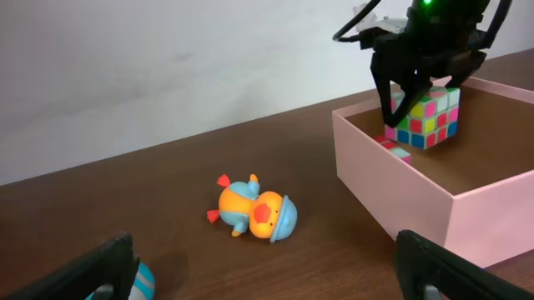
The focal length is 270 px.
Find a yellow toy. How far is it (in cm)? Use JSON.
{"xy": [264, 212], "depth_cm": 29.1}
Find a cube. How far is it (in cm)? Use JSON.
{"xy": [429, 124], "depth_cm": 29.6}
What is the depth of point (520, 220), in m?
0.212
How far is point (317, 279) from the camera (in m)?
0.262
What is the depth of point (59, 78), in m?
0.515
